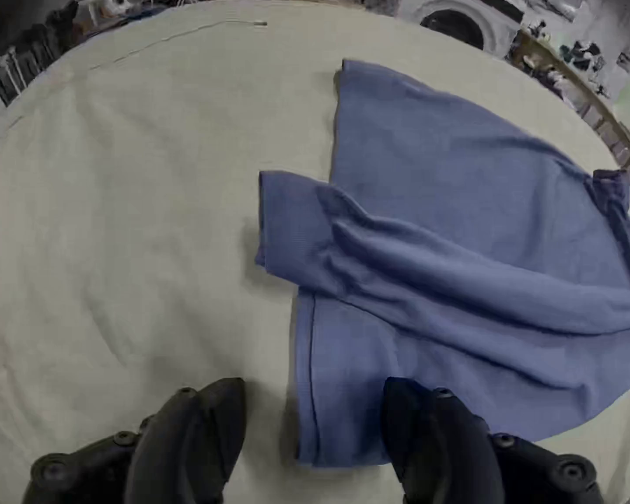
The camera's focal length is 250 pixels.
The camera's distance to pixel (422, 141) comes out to 170 mm.
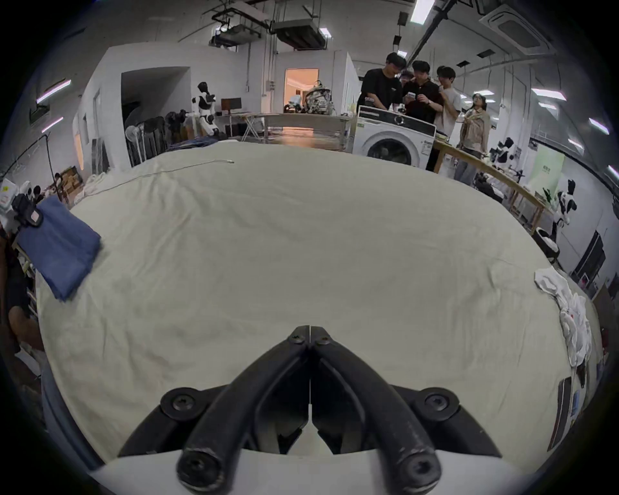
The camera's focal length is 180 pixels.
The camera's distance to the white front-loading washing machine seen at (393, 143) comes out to 1114 mm.
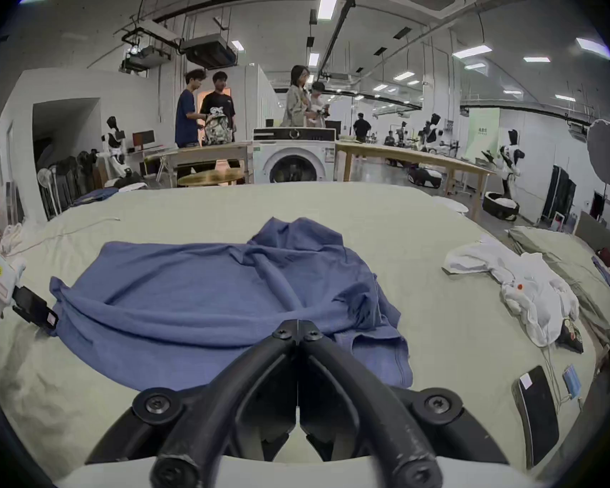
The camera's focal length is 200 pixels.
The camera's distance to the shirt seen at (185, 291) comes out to 295 mm.
